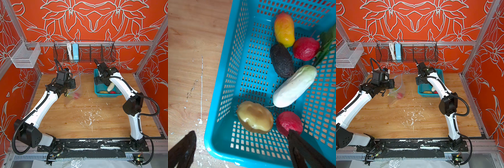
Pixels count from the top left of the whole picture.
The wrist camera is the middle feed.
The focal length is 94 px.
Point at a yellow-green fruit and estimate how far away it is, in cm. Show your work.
Pixel: (254, 117)
Edge pixels: (238, 107), (271, 128)
Apparent size = √((271 − 238)² + (128 − 107)²) = 39 px
True size ≈ 9.0 cm
Distance = focal length × true size ÷ apparent size = 94 × 9.0 ÷ 39 = 21.7 cm
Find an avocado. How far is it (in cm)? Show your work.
Pixel: (282, 61)
Edge pixels: (274, 44), (289, 76)
Apparent size = √((289 − 274)² + (76 − 44)²) = 35 px
True size ≈ 8.6 cm
Distance = focal length × true size ÷ apparent size = 94 × 8.6 ÷ 35 = 23.1 cm
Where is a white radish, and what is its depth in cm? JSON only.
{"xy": [294, 85], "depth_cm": 22.9}
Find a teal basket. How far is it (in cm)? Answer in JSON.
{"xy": [220, 139], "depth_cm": 18.5}
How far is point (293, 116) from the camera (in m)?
0.229
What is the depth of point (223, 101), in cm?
19.4
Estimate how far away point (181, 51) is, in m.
0.272
